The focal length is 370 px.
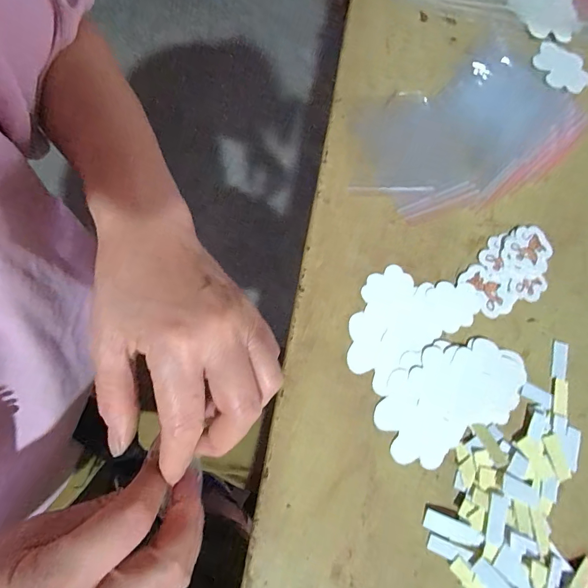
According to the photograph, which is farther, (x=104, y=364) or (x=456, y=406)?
(x=456, y=406)

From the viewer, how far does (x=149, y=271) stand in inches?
7.77

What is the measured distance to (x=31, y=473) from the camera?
29.0cm

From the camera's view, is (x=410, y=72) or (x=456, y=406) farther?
(x=410, y=72)

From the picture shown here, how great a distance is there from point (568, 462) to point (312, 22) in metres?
1.561

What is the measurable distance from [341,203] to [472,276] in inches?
4.71

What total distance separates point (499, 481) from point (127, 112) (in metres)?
0.370

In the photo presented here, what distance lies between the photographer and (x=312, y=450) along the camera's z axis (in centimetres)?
25.0

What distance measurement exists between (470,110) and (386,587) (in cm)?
37.8

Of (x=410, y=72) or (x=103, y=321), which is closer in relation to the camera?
(x=103, y=321)

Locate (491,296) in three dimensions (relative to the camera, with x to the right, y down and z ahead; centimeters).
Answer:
(15.5, 0.2, 29.3)

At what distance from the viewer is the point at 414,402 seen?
0.863ft

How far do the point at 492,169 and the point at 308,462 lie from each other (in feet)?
0.931

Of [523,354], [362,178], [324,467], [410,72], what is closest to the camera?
[324,467]

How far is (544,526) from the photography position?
0.240 m

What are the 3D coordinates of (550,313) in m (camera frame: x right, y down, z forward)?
(0.201, 0.016, 0.294)

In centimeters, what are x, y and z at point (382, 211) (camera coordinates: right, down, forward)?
(7.3, -6.8, 30.7)

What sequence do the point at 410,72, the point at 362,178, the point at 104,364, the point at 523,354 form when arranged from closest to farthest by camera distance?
the point at 104,364, the point at 523,354, the point at 362,178, the point at 410,72

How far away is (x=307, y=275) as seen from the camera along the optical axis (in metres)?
0.289

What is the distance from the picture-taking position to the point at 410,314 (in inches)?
11.22

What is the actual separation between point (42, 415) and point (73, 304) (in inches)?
3.42

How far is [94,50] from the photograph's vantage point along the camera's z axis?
285 millimetres

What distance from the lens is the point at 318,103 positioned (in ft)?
4.139
